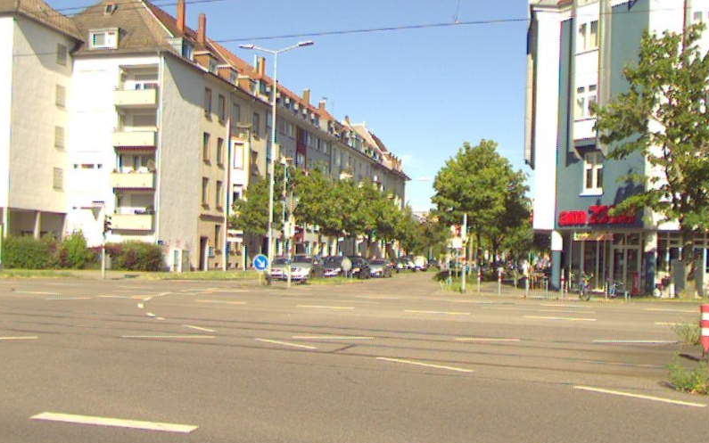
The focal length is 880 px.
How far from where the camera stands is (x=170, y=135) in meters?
59.1

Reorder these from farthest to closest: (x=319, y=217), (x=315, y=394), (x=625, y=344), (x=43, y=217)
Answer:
(x=319, y=217) > (x=43, y=217) > (x=625, y=344) > (x=315, y=394)

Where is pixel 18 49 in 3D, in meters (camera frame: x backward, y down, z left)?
(-52.80, -10.20, 20.73)

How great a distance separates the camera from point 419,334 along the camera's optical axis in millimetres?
14681

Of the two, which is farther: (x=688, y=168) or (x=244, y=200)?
(x=244, y=200)

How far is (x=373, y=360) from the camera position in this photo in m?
10.9

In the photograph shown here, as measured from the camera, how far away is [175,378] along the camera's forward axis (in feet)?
29.6

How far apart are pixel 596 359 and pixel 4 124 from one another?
46938 millimetres

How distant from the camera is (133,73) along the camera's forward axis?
5869 centimetres

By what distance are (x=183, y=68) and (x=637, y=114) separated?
117 ft

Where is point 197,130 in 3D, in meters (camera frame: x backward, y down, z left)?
(-63.69, -6.37, 11.57)

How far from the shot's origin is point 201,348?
38.5 ft

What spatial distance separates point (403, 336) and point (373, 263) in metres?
56.4

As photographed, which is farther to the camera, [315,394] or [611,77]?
[611,77]

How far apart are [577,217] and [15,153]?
33061 millimetres

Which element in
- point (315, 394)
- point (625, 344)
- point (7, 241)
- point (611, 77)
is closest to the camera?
point (315, 394)

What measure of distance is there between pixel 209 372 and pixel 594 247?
39.5 metres

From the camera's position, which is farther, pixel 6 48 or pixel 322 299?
pixel 6 48

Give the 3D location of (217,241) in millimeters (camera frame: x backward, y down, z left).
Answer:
(-67885, 1486, 10828)

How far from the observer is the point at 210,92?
66.1m

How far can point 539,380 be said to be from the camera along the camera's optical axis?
962 centimetres

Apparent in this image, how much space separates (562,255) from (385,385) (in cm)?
4832

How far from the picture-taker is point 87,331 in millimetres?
13241
